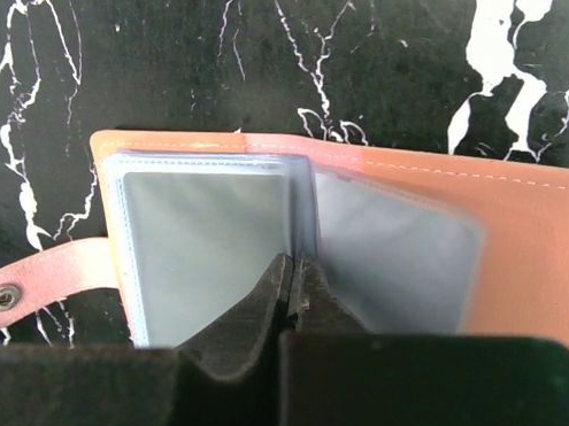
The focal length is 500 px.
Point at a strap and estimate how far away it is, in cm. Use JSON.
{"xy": [72, 269], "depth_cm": 18.7}
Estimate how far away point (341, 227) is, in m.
0.142
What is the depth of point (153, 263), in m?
0.164
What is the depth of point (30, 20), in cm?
16.8
